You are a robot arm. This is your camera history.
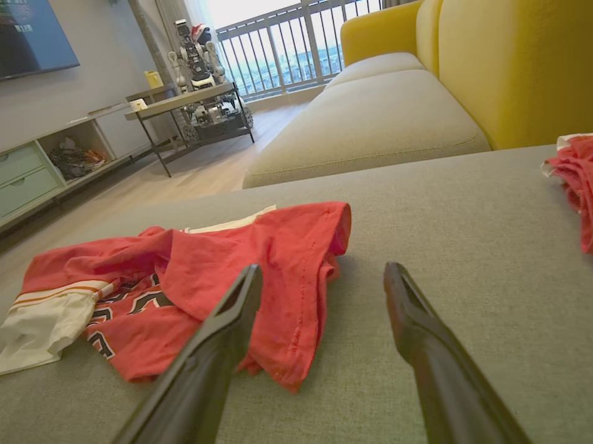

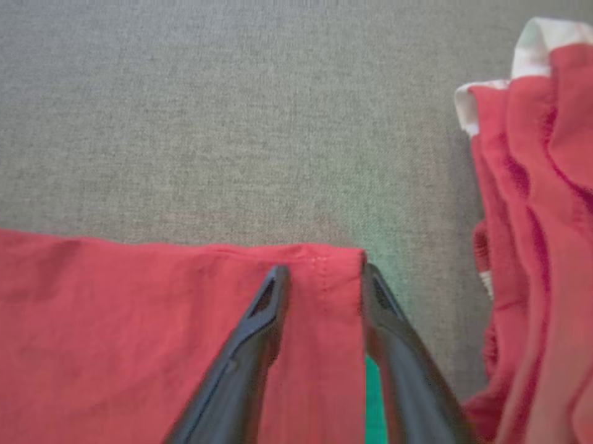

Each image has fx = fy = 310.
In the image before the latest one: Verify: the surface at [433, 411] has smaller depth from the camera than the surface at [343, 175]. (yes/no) Yes
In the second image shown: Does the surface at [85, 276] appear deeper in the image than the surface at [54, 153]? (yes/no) No
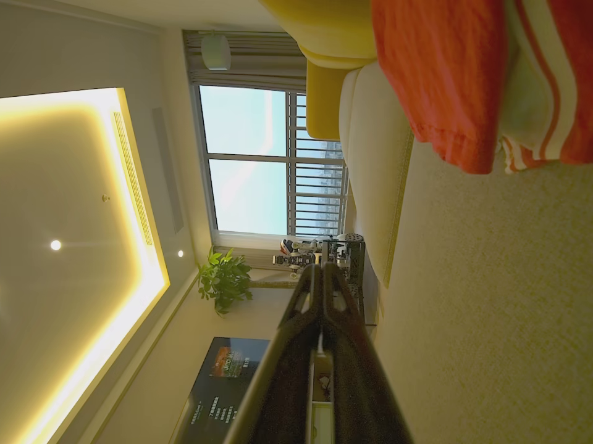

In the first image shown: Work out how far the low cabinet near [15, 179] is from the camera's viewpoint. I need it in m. 1.85 m
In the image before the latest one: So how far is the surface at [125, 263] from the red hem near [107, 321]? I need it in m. 0.02 m
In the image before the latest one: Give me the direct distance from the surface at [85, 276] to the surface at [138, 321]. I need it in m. 0.03 m
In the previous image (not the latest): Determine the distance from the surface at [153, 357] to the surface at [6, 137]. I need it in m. 0.13 m
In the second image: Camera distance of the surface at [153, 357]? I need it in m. 0.10 m
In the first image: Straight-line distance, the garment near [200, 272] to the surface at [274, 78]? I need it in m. 4.20 m
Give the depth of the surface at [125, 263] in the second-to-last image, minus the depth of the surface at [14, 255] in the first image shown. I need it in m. -1.61 m
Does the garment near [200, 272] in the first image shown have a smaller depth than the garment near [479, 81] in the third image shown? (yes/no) No
